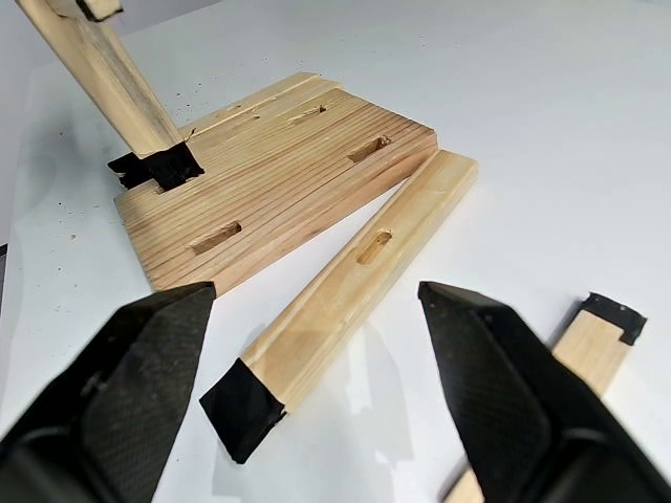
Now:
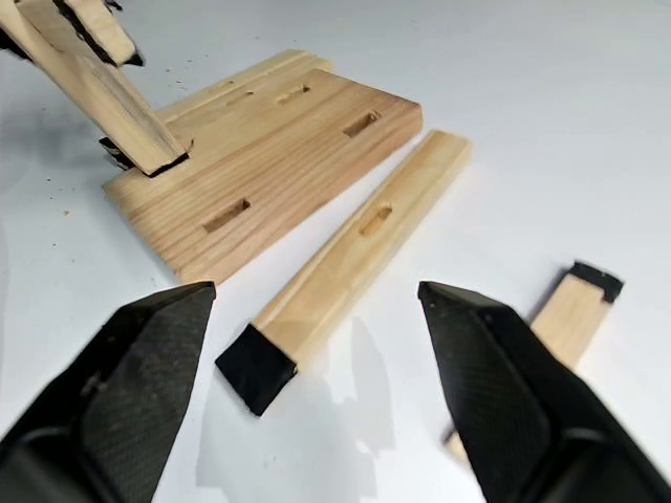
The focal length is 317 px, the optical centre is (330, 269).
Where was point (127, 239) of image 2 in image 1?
[128, 264]
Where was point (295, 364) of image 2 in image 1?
[282, 405]
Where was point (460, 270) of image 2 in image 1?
hidden
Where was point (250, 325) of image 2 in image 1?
[239, 359]
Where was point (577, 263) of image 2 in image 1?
[593, 293]
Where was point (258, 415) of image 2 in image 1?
[240, 463]
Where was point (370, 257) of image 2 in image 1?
[367, 287]
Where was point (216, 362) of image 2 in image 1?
[201, 400]
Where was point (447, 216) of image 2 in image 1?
[451, 242]
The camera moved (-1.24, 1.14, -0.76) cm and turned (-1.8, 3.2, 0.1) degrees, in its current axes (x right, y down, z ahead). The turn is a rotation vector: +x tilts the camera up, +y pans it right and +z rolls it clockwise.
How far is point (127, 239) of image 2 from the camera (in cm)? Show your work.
Match in image 1: (128, 264)
Lens distortion: small
Corrected for the turn = (128, 264) rotated by (1.8, -3.2, -0.1) degrees = (102, 254)
Shift in x = 102 − 127 = -25 px
Pixels from centre = 102 − 330 = -228 px
Depth = (focal length × move right − pixels from centre × move ahead) ÷ shift = (317 × (-1.24) − (-228) × (-0.76)) ÷ (-25) = (-393.08 − 173.28) ÷ (-25) = -566.36 ÷ (-25) = 22.7 cm
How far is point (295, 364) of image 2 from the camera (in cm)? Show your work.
Match in image 1: (282, 405)
Lens distortion: small
Corrected for the turn = (282, 405) rotated by (1.8, -3.2, -0.1) degrees = (265, 395)
Shift in y = 395 − 364 = 31 px
Pixels from centre = 395 − 269 = 126 px
Depth = (focal length × move down − pixels from centre × move ahead) ÷ shift = (317 × 1.14 − 126 × (-0.76)) ÷ 31 = (361.38 − (-95.76)) ÷ 31 = 457.14 ÷ 31 = 14.7 cm
